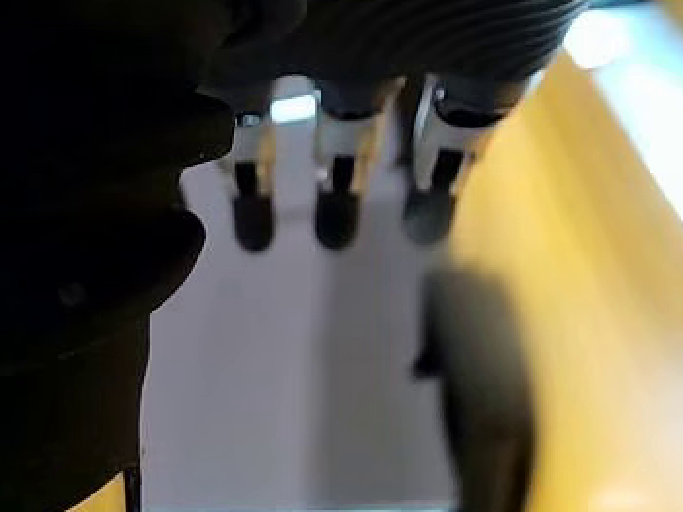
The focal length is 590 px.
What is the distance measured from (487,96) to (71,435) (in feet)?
0.332

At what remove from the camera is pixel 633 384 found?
0.751ft

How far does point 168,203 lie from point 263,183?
10.0 cm

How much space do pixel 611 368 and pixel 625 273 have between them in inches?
1.50

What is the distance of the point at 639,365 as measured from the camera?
0.227 m

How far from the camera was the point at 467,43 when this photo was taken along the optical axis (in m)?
0.102

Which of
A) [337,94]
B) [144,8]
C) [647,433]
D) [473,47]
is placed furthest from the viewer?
[647,433]

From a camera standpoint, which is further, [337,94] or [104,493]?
[337,94]

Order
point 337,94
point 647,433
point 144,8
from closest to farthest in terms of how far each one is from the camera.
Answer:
1. point 144,8
2. point 337,94
3. point 647,433

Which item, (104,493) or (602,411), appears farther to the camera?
(602,411)

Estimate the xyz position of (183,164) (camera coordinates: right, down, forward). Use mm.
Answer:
(-18, -10, 66)

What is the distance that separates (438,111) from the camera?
0.462ft

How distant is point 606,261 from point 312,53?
191mm

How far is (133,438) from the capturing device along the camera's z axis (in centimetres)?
7.6

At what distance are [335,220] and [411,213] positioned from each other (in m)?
0.026

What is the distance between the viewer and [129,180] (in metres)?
0.060

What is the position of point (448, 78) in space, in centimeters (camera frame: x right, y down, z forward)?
(2.0, -3.4, 12.2)

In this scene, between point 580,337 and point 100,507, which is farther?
point 580,337

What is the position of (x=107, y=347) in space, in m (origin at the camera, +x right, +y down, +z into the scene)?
(-0.027, 0.011, 0.066)

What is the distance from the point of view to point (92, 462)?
6.9 centimetres

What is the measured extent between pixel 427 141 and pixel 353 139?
2.3cm

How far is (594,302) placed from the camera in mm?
247

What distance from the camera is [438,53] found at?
105 mm
